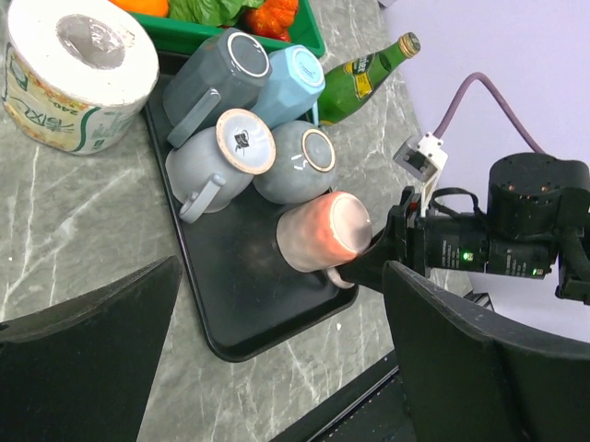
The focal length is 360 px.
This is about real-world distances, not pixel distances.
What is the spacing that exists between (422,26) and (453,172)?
339 millimetres

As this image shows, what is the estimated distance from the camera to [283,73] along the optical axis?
390mm

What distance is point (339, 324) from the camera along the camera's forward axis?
493 mm

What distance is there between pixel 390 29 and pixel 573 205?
29.04 inches

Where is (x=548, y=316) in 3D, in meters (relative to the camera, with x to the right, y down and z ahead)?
(0.524, 0.192, 0.735)

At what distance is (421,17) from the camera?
80.8 cm

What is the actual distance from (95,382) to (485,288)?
0.878m

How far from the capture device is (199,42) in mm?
396

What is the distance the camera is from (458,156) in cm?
79.8

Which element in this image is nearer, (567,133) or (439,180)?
(567,133)

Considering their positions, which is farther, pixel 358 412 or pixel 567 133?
pixel 567 133

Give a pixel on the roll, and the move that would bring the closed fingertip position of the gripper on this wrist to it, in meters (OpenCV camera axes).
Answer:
(70, 74), offset (-0.152, -0.123, 0.103)

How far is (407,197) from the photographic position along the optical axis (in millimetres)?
409

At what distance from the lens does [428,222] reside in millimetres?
362

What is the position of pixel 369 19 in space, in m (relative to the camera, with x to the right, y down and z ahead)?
(0.164, -0.443, 0.778)

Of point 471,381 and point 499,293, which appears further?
point 499,293

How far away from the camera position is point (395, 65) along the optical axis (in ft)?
1.496

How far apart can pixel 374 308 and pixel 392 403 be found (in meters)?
0.135
